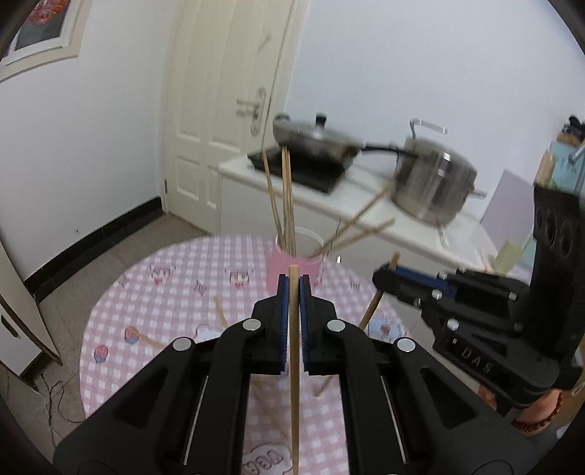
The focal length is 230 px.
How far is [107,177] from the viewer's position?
1.098 metres

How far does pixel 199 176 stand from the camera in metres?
1.377

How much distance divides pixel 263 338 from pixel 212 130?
1338mm

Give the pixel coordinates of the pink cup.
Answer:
(278,270)

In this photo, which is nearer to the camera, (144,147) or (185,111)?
(185,111)

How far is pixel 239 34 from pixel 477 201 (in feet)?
4.775

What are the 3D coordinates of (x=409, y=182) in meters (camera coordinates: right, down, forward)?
(0.350, -0.132, 0.620)

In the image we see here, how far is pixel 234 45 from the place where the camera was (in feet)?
2.915

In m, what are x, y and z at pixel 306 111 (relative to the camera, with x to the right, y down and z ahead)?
(0.055, -0.518, 0.939)

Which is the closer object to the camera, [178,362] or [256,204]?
[178,362]

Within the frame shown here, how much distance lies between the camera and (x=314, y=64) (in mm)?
818

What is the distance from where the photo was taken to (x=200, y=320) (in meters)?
0.308

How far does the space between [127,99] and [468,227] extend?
77.77 inches

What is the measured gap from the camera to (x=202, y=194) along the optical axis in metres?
1.438

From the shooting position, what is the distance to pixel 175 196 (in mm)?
1560

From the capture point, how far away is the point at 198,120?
46.71 inches

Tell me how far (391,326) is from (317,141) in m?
0.508

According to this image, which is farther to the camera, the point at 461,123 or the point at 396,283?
the point at 461,123
